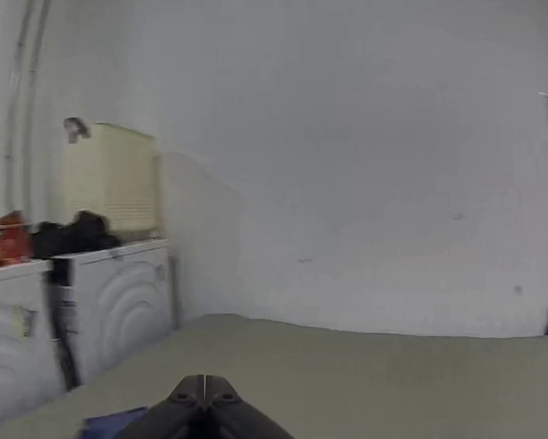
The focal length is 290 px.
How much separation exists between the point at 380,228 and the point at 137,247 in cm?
95.6

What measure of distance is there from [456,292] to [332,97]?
934 millimetres

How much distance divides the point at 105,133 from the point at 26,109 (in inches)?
34.76

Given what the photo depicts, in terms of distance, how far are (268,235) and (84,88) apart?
4.984 feet

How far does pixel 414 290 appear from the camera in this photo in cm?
109.8

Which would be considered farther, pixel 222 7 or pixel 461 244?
pixel 222 7

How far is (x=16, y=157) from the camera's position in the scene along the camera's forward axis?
3.851 feet

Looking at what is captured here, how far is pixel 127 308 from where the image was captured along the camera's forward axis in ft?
3.057

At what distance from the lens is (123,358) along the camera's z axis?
884mm

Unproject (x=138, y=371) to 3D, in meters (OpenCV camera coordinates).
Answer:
(-0.372, 0.433, 0.685)

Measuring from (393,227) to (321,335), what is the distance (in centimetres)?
51.1

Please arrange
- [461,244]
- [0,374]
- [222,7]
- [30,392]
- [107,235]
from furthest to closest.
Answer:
[222,7] → [461,244] → [107,235] → [30,392] → [0,374]

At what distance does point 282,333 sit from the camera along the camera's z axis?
3.518ft

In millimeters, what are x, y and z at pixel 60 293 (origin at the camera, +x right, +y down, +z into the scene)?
(-646, 217, 704)

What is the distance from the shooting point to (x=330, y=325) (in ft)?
3.874

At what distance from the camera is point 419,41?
107.0 centimetres

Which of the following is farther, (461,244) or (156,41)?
(156,41)

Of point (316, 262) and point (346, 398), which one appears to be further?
point (316, 262)

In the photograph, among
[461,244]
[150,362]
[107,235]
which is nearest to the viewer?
[150,362]

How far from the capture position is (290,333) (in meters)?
1.080

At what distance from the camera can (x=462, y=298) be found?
104.4 centimetres

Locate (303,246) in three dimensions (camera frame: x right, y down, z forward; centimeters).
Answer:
(12.3, 11.1, 122.0)

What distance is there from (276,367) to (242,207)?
70.7cm
